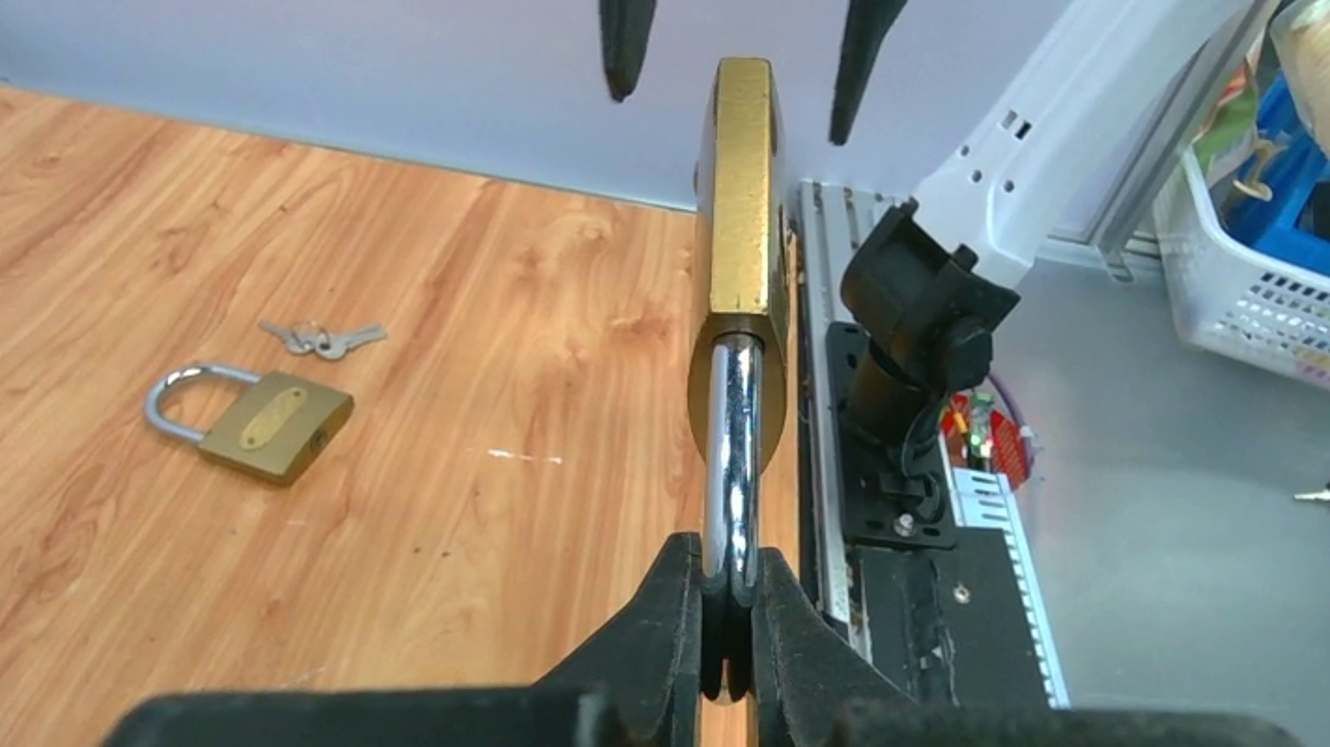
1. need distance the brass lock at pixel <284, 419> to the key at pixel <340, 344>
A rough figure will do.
8 cm
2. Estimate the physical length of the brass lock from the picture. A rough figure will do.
10 cm
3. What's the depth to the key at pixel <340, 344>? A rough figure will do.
50 cm
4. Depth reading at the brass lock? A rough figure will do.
44 cm
